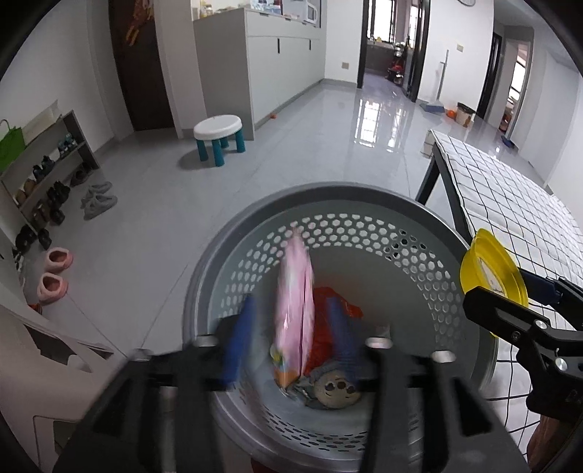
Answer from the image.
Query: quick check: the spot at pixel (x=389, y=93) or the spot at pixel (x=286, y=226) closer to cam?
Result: the spot at pixel (x=286, y=226)
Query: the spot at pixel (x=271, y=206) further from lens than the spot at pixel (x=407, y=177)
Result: no
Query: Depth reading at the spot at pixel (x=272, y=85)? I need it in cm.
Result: 123.1 centimeters
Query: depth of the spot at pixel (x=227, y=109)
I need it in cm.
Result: 112.7 centimeters
